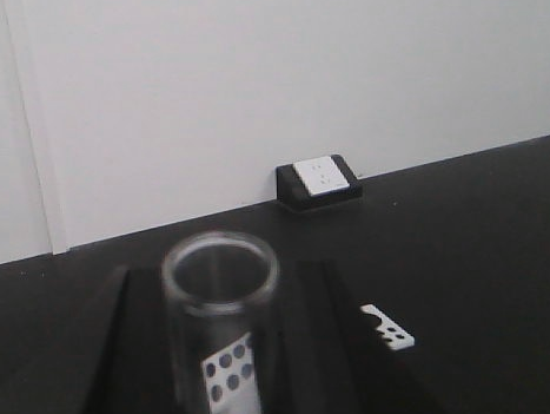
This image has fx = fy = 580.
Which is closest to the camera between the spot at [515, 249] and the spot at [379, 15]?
spot at [515, 249]
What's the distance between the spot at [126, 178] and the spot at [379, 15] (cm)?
59.7
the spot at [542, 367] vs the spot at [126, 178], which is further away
spot at [126, 178]
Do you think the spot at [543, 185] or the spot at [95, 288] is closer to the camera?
spot at [95, 288]
